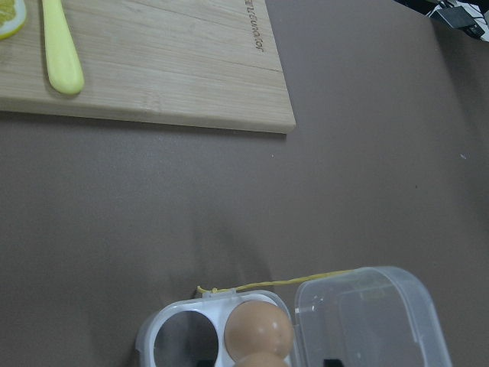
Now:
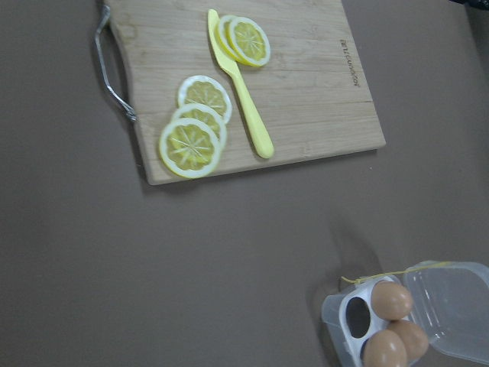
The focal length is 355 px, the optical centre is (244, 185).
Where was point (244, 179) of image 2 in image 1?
[33, 125]
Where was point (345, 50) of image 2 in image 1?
[250, 9]
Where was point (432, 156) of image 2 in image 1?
[376, 161]
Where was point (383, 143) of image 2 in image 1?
[292, 123]
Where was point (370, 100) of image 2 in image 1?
[278, 69]
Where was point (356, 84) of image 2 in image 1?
[259, 47]
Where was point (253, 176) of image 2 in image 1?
[51, 124]
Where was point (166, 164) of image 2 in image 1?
out of view
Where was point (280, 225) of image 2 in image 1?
[83, 202]
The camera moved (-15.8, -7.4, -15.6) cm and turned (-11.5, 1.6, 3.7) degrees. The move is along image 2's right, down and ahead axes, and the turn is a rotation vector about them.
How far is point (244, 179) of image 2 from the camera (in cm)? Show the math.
Match in image 1: (33, 125)
Lens distortion: small
With the camera's turn undone = (33, 125) rotated by (11.5, -1.6, -3.7) degrees = (1, 62)
Disparity in x = 1 - 244 = -243 px
Pixels from centre = 1 - 244 = -243 px
Depth = (focal length · move right - pixels from centre · move ahead) / disparity = (355 · (-15.8) - (-243) · (-15.6)) / (-243) = (-5609 - 3790.8) / (-243) = -9399.8 / (-243) = 38.7 cm
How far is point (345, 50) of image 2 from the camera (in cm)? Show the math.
Match in image 1: (250, 9)
Lens distortion: small
With the camera's turn undone = (250, 9) rotated by (11.5, -1.6, -3.7) degrees = (225, -91)
Disparity in y = -91 - 50 = -141 px
Pixels from centre = -91 - 185 = -276 px
Depth = (focal length · move down - pixels from centre · move ahead) / disparity = (355 · (-7.4) - (-276) · (-15.6)) / (-141) = (-2627 - 4305.6) / (-141) = -6932.6 / (-141) = 49.2 cm
